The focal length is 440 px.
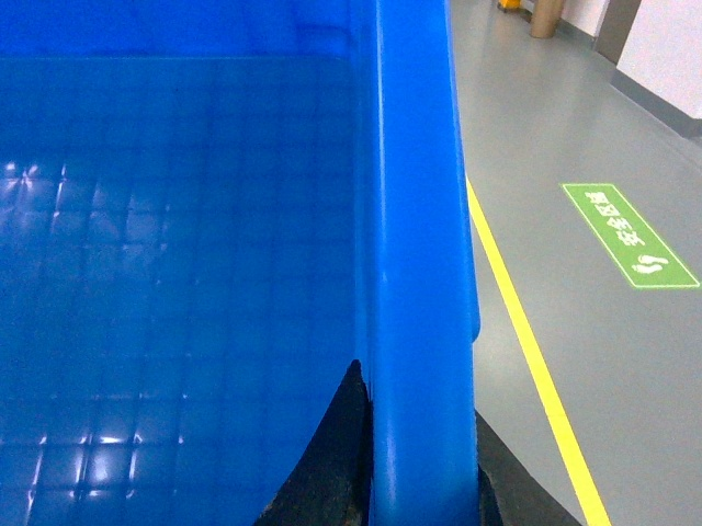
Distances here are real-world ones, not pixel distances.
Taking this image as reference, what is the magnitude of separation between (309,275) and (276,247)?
25 mm

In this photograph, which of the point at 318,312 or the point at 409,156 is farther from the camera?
the point at 318,312

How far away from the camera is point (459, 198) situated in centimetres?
7.6

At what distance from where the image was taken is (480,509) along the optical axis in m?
0.064

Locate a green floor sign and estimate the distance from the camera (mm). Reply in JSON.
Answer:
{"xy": [631, 232], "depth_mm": 1800}

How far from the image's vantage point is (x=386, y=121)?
0.081 metres

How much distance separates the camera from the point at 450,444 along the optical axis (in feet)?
0.218

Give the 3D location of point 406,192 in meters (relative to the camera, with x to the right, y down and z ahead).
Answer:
(0.008, -0.014, 0.077)

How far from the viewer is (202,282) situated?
234mm

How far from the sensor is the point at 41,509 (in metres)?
0.201

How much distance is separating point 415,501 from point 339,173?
20.8 centimetres

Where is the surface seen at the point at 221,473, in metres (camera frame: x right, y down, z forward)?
(-0.066, 0.096, 0.207)

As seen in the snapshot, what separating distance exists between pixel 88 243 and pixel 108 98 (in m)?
0.091

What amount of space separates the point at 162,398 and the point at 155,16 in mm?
207

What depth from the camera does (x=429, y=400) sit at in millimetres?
68

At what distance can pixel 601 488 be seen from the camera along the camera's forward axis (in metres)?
1.074

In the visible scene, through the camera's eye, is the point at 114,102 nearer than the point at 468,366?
No
